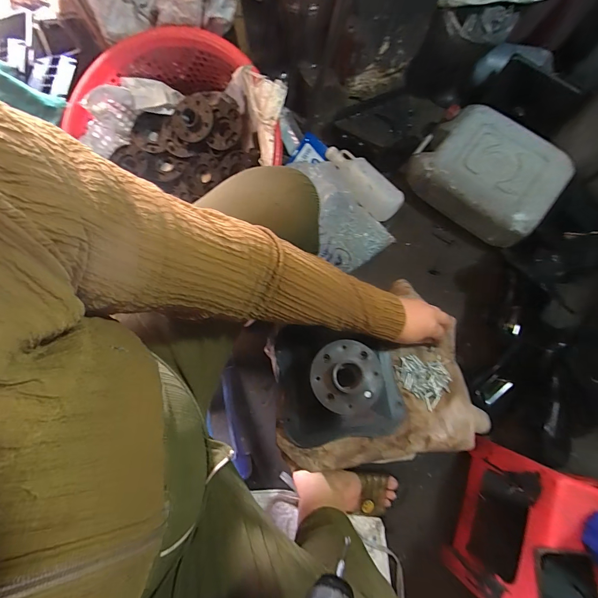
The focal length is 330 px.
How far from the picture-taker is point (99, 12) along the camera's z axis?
0.60 metres

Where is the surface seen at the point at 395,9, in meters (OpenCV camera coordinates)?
(0.194, -0.581, 0.665)

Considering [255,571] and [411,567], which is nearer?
[255,571]

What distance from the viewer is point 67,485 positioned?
0.17m

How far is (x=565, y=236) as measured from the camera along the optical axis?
2.752 ft

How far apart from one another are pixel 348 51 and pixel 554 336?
31.22 inches

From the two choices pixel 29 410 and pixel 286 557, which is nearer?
pixel 29 410

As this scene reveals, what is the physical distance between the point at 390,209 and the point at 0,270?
789mm

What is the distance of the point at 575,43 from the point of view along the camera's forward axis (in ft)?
3.04

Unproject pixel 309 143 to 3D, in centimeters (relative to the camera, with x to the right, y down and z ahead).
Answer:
(2.7, -39.6, 84.3)

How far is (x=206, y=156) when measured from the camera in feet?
2.55

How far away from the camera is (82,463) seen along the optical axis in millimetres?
174

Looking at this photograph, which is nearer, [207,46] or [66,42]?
[207,46]

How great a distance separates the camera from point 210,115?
74.0cm

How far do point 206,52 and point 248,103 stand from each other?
135 mm

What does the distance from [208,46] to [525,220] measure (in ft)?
2.44

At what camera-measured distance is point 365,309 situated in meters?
0.42

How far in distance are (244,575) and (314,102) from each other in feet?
3.09

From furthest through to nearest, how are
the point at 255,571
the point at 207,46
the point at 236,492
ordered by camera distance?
the point at 207,46
the point at 236,492
the point at 255,571

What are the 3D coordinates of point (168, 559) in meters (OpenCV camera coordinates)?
(-0.126, 0.251, 0.319)

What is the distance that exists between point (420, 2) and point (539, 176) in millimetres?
440

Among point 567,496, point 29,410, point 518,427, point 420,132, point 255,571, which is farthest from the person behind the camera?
point 420,132

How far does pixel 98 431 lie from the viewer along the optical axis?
0.608 ft
